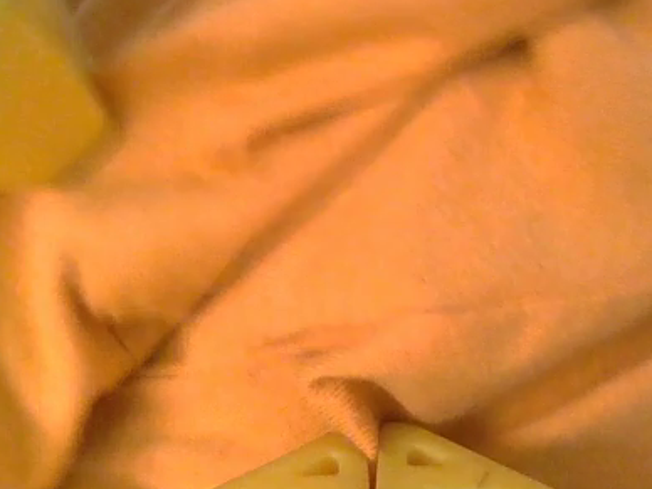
Q: Checking: how far is point (636, 29) from the t-shirt located at (362, 409) in inches? Reply in plain English.
A: 2.9 in or so.
Q: Quick one: depth of point (244, 358) in inches? Reply in plain English.
A: 4.1 in.
Q: Q: distance between point (417, 269) and point (323, 187) in inches? Reply in plain English.
A: About 0.8 in, straight-line.
